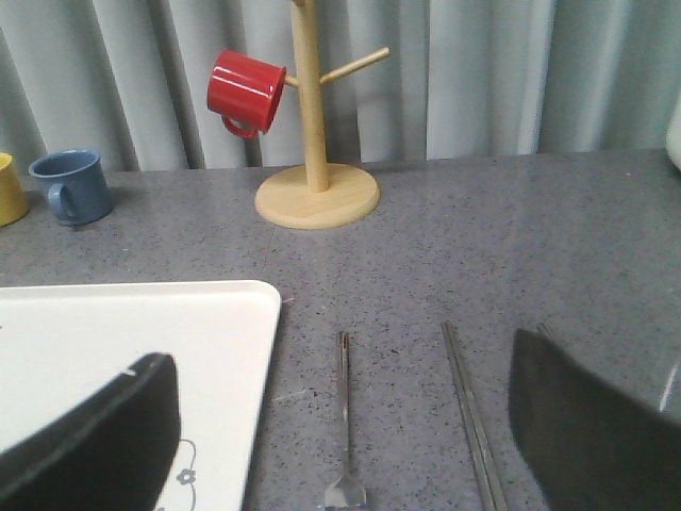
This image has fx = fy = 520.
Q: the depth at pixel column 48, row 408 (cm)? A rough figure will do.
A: It's about 38 cm away.
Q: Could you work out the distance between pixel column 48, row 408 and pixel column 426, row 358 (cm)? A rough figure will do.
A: About 28 cm.
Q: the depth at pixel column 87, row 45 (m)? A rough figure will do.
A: Around 0.67 m.
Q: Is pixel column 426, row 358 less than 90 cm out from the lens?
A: Yes.
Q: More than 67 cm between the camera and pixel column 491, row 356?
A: No.
